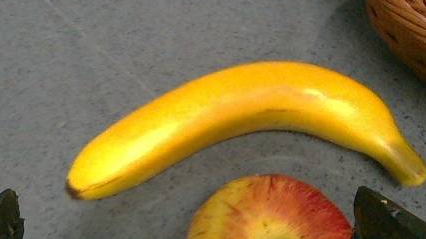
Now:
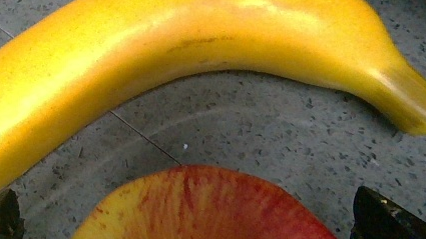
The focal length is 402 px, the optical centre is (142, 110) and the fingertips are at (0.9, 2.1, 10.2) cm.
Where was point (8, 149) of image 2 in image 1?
[157, 157]
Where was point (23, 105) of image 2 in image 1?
[171, 132]
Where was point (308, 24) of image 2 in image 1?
[344, 109]
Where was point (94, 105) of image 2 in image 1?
[207, 139]
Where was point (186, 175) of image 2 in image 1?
[271, 176]
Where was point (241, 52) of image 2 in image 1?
[300, 120]
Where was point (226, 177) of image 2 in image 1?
[291, 179]
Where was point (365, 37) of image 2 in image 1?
[378, 121]
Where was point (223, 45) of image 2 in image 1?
[290, 114]
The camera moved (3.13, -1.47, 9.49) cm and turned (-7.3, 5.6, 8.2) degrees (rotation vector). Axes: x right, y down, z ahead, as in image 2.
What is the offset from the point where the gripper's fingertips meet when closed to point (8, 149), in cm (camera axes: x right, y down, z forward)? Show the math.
Match in image 1: (157, 157)
Lens distortion: small
Corrected for the turn = (157, 157) rotated by (7.3, -5.6, -8.2) degrees = (121, 106)
Disparity in x = 121 - 8 = 113 px
Pixels from centre = 121 - 142 = -21 px
Depth = (focal length * move right - pixels from centre * move ahead) / disparity = (402 * 3.13 - (-21) * 9.49) / 113 = (1258.26 - (-199.29)) / 113 = 1457.55 / 113 = 12.9 cm
Right of the camera = (x - centre x) * depth / focal length = (8 - 142) * 12.9 / 402 = -4.3 cm
Down from the camera = (y - centre y) * depth / focal length = (149 - 110) * 12.9 / 402 = 1.3 cm
Offset = (right, down, depth) - fingertips = (-4.3, 1.3, 12.9) - (0.9, 2.1, 10.2) = (-5.2, -0.8, 2.7) cm
Between the fingers? no
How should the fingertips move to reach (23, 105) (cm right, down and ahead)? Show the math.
Match in image 1: (171, 132)
Lens distortion: small
Corrected for the turn = (171, 132) rotated by (7.3, -5.6, -8.2) degrees = (131, 79)
Disparity in x = 131 - 23 = 108 px
Pixels from centre = 131 - 142 = -11 px
Depth = (focal length * move right - pixels from centre * move ahead) / disparity = (402 * 3.13 - (-11) * 9.49) / 108 = (1258.26 - (-104.39)) / 108 = 1362.65 / 108 = 12.6 cm
Right of the camera = (x - centre x) * depth / focal length = (23 - 142) * 12.6 / 402 = -3.7 cm
Down from the camera = (y - centre y) * depth / focal length = (105 - 110) * 12.6 / 402 = -0.2 cm
Offset = (right, down, depth) - fingertips = (-3.7, -0.2, 12.6) - (0.9, 2.1, 10.2) = (-4.6, -2.3, 2.4) cm
Between the fingers? no
